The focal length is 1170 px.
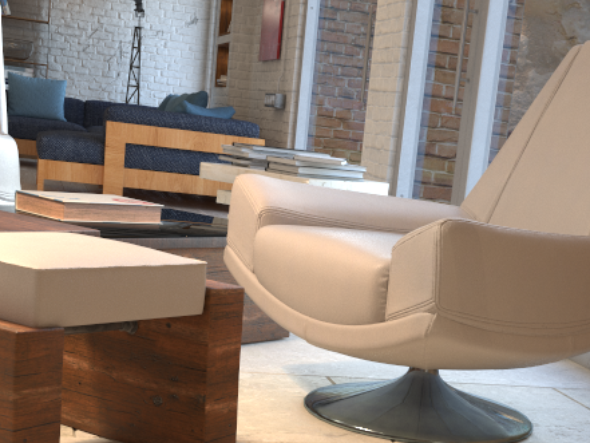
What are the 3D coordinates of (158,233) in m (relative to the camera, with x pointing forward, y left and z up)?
(3.27, 0.37, -0.04)

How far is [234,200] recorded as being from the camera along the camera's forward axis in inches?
122

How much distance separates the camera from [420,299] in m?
2.32

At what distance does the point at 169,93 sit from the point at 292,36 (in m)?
4.40

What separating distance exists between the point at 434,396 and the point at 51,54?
10.5m

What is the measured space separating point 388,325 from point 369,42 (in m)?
4.40

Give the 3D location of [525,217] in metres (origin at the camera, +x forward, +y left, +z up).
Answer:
(3.08, -0.61, 0.01)

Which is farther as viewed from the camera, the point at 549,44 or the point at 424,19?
the point at 424,19

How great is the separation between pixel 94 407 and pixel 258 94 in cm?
754

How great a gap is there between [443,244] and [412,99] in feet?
12.6

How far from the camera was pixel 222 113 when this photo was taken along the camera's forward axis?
8.73m

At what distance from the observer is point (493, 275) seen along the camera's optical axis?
2.33 m

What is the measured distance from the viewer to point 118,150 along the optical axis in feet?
27.0

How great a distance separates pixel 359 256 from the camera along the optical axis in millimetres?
2538

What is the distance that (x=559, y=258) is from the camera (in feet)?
8.00

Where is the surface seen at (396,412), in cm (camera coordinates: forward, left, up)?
(273, -24, -45)

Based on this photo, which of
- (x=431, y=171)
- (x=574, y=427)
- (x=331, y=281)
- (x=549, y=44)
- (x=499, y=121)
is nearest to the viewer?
(x=331, y=281)

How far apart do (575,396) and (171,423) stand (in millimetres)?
1461

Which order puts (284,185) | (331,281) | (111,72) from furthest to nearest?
1. (111,72)
2. (284,185)
3. (331,281)

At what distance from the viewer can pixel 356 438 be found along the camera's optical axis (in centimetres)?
262

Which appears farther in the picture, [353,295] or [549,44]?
[549,44]

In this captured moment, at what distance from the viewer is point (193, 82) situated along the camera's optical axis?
1298 centimetres

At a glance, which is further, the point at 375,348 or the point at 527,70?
the point at 527,70
